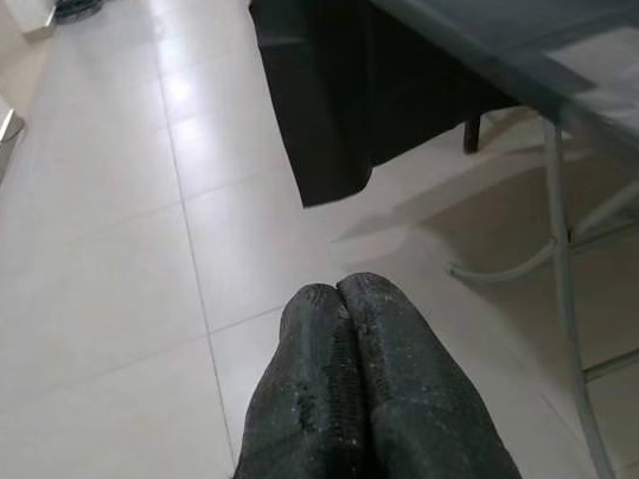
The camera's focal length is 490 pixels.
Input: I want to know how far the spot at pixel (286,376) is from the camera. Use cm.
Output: approximately 6.8 centimetres
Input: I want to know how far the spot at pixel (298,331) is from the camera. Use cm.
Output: approximately 7.6 centimetres
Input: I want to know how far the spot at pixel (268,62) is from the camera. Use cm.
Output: approximately 78.2 centimetres
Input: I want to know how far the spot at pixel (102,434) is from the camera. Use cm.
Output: approximately 93.3 centimetres
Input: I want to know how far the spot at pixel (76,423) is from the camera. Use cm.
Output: approximately 96.3 centimetres
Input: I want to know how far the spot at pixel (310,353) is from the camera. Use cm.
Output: approximately 6.9 centimetres
